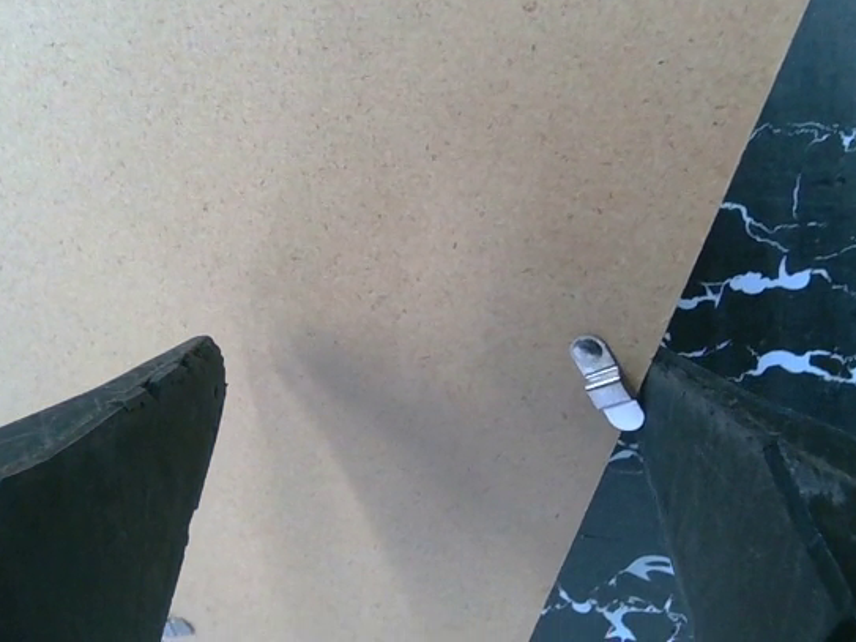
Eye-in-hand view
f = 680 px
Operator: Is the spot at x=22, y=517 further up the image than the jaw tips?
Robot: no
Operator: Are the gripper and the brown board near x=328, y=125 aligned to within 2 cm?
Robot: no
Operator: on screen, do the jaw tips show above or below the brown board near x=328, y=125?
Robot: below
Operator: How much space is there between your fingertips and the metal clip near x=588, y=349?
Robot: 3.7 cm
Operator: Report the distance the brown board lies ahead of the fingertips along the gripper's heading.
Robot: 2.5 cm
